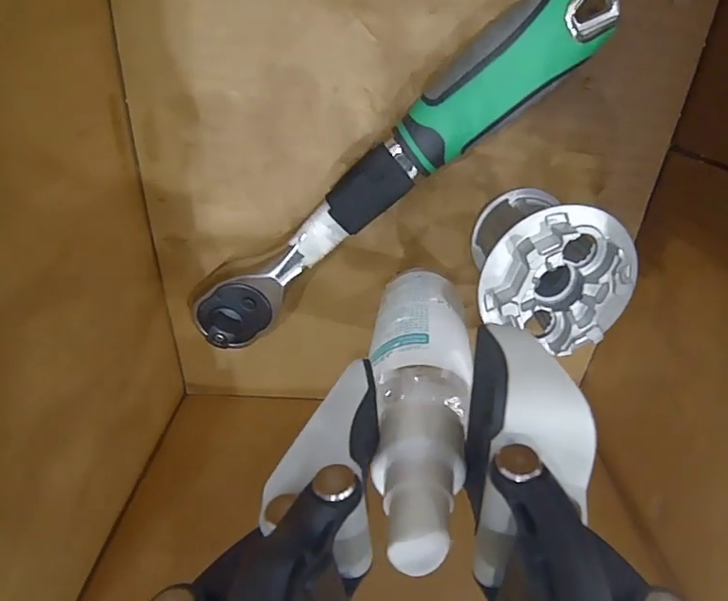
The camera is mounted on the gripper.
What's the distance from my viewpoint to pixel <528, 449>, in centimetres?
about 8.2 cm
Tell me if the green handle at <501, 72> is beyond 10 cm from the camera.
yes
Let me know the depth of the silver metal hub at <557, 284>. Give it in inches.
about 6.3 in
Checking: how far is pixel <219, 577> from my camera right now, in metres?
about 0.077 m
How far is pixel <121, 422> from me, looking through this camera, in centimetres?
about 19.2 cm
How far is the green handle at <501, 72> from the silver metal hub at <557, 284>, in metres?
about 0.075 m
